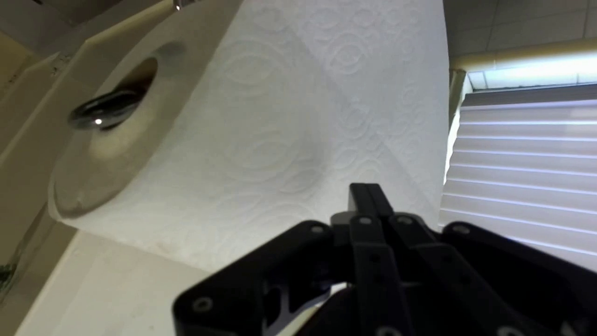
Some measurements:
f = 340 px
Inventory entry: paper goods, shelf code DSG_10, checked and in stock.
Prompt: What's the camera depth reading for the dark metal holder at pixel 109,109? Report lengths in centimetres. Digits only.
Response: 15.2

Prompt: How far away does point 401,300 sit from the point where this was shot? Report lengths in centimetres. Digits only.
Response: 7.9

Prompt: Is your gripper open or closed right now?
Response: It looks closed.

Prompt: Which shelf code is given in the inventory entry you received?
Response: DSG_10

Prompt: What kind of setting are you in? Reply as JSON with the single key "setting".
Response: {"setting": "indoors, near a window with blinds"}

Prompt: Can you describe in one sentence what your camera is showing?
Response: A large roll of white embossed paper towel fills much of the view, with a black gripper below it and white slatted blinds to the right.

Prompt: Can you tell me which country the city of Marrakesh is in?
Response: Marrakesh is in Morocco.

